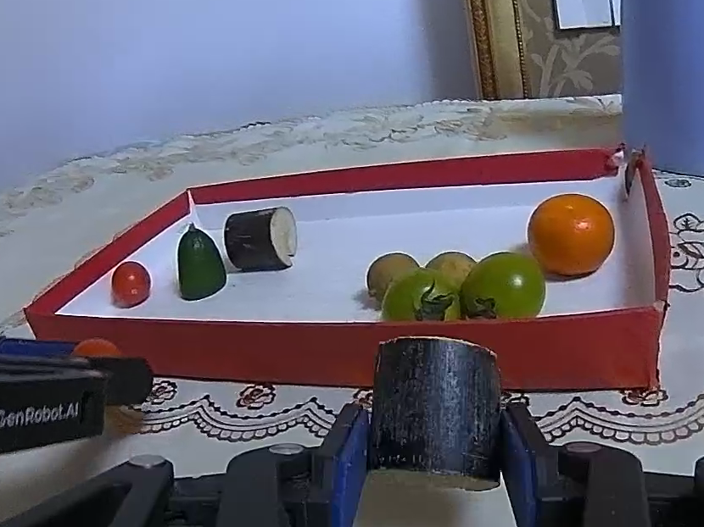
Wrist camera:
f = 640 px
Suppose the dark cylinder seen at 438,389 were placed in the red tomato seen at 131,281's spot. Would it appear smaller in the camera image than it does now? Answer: yes
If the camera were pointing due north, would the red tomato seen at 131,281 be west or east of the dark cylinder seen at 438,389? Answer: west
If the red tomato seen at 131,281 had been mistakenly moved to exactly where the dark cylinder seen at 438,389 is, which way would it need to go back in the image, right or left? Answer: left
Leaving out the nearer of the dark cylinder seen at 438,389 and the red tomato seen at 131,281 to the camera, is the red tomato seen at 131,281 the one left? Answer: yes
